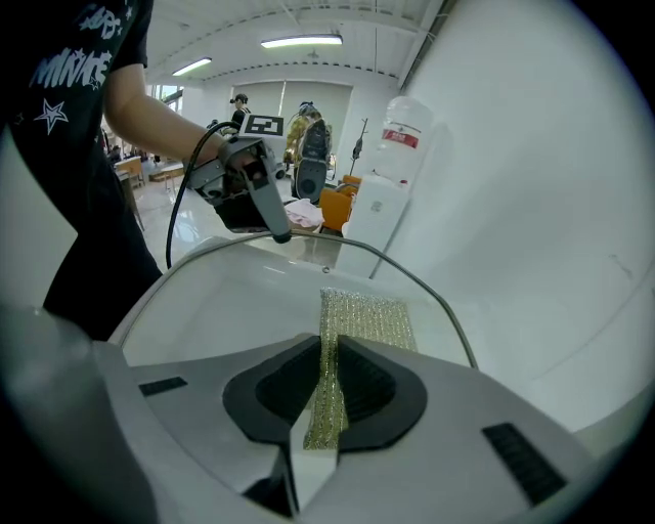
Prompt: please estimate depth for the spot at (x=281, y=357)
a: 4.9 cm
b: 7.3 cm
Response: b

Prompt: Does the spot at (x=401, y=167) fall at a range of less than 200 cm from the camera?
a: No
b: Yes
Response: b

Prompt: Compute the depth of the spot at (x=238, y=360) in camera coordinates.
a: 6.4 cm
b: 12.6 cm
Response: a

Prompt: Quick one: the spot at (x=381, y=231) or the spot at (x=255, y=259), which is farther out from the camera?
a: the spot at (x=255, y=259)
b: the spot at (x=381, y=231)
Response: b

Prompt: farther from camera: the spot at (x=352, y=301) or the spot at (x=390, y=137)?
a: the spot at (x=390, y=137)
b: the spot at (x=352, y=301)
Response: a

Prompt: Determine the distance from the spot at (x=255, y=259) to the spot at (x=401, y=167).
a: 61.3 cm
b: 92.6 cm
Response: b

